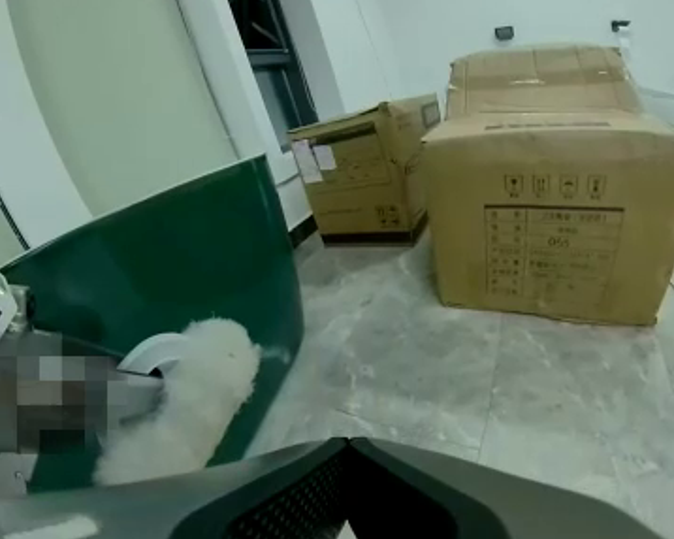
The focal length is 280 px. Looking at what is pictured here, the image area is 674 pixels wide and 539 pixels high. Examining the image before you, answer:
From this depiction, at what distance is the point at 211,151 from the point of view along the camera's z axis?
124.1 centimetres

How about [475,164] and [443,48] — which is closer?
[475,164]

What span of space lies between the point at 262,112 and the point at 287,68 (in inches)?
33.11

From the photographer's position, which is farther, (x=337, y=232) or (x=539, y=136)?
(x=337, y=232)

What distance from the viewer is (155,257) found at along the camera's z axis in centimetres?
36.4

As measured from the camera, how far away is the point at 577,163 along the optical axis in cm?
40.3

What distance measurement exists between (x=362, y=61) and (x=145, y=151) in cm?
173.0

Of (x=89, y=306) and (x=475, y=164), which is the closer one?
(x=89, y=306)

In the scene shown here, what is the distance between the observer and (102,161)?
861mm

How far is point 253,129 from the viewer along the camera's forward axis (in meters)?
1.242

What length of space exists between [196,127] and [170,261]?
107.0 cm

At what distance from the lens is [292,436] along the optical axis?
1.832 ft

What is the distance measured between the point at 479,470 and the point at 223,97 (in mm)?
1535

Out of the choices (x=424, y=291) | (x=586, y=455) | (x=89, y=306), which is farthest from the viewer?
(x=424, y=291)

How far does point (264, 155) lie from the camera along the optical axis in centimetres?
62.0

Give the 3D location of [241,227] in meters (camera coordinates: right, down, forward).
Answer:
(-0.181, -0.083, 0.537)

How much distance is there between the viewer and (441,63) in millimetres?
2329

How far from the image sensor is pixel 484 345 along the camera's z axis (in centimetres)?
60.5

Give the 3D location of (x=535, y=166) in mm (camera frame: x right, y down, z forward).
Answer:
(361, -198, 451)

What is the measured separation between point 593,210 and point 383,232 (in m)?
0.784

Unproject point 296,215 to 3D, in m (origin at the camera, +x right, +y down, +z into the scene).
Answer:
(-0.213, -0.284, 1.498)

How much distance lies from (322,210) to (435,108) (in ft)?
2.538

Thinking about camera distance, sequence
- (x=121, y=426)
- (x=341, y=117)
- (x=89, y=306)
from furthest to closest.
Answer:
(x=341, y=117) → (x=89, y=306) → (x=121, y=426)
